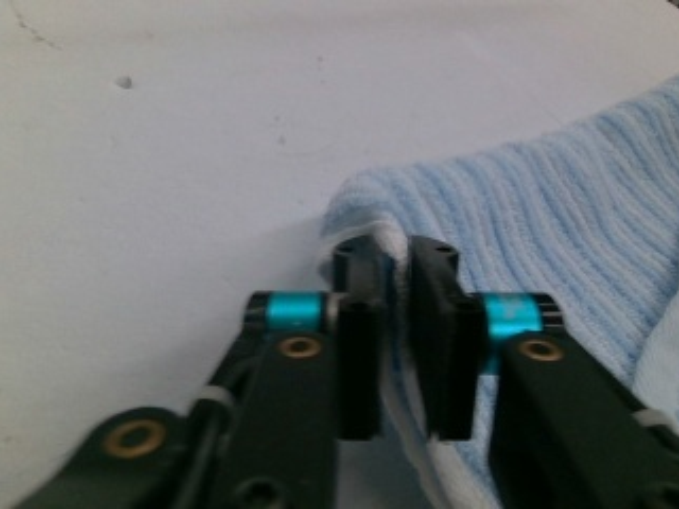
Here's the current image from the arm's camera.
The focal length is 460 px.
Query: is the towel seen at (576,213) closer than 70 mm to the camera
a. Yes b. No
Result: b. No
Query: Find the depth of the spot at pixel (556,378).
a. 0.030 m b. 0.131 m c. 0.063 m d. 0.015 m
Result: c. 0.063 m
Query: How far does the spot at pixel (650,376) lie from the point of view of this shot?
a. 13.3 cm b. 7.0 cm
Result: a. 13.3 cm
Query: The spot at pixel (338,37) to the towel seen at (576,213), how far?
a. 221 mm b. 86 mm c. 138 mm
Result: c. 138 mm
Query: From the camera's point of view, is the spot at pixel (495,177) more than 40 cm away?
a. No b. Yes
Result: a. No
